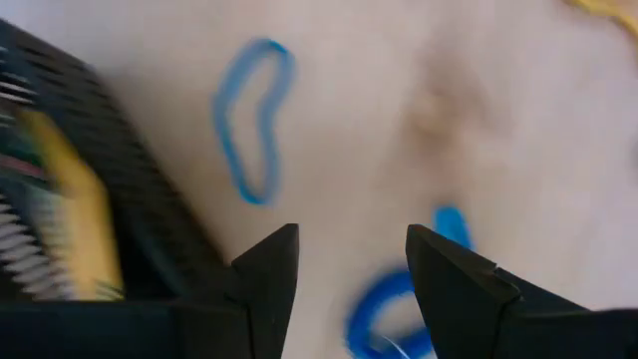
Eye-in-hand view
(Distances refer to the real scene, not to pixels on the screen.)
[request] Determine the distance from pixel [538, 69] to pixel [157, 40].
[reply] 17.5 centimetres.
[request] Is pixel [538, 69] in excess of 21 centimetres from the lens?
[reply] No.
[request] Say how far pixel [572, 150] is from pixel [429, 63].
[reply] 7.4 centimetres.
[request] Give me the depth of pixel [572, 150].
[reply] 14.0 centimetres.
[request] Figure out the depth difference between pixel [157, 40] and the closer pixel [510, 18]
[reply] 2.1 centimetres.
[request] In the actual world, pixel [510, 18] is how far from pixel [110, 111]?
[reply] 18.4 centimetres.
